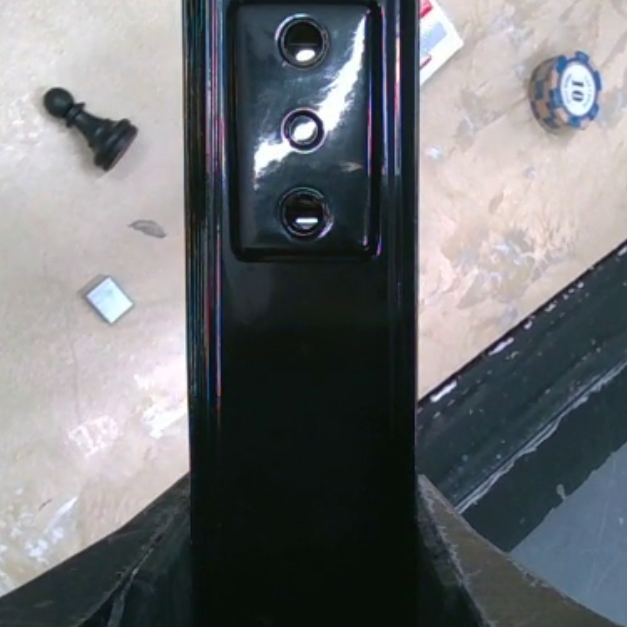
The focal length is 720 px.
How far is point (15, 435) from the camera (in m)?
0.273
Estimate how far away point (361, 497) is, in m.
0.110
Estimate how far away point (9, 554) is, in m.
0.277
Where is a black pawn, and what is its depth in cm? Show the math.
Location: (109, 134)
Edges: (49, 92), (125, 153)
Span in the image = sqrt((125 - 49)**2 + (153 - 92)**2) = 97 px
Physical span ~ 3.4 cm
Distance = focal length * physical span / span in the image = 720 * 3.4 / 97 = 25.2 cm
